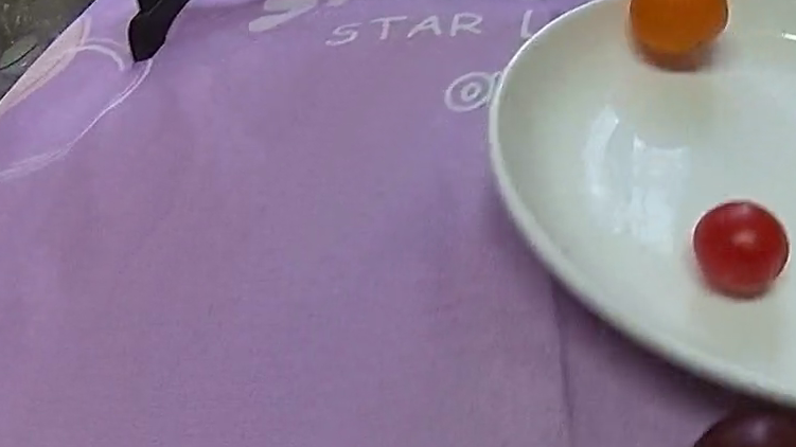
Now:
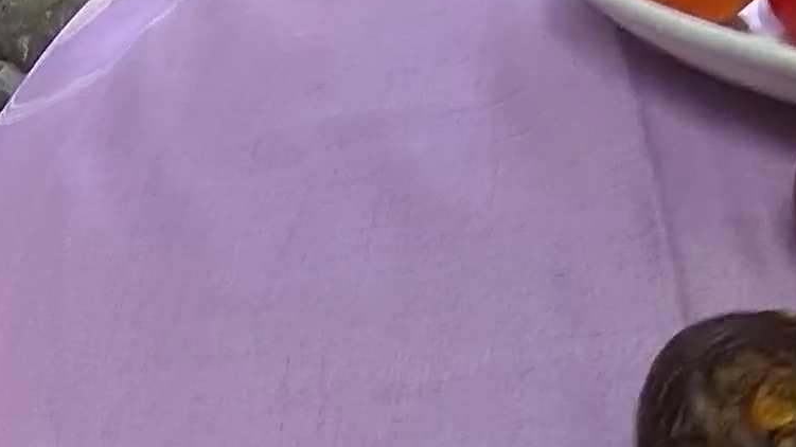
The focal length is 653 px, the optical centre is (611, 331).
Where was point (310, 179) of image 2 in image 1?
[261, 367]
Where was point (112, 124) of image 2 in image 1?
[66, 232]
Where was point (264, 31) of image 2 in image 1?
[216, 163]
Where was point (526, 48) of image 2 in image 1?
[464, 253]
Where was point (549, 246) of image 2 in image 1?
out of view
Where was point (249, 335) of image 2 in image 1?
out of view
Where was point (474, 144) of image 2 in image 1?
[411, 362]
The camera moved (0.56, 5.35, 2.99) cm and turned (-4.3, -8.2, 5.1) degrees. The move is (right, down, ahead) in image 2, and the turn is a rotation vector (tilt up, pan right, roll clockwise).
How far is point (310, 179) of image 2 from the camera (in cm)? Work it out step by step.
Same point in image 1: (261, 367)
Lens distortion: too large to triangulate
Depth ≈ 18.4 cm
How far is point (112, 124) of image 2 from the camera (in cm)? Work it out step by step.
Same point in image 1: (66, 232)
Lens distortion: too large to triangulate
Depth ≈ 22.6 cm
